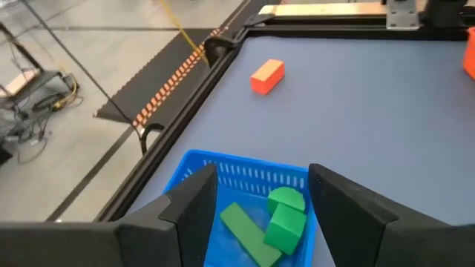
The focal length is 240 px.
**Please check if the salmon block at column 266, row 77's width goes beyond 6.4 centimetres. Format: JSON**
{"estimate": false}

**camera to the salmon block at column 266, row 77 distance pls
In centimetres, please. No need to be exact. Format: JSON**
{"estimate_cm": 40}

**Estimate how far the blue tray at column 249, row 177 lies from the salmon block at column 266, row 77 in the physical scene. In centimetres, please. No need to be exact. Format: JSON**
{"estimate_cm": 19}

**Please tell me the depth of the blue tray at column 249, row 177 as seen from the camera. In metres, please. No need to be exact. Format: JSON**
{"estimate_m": 0.27}

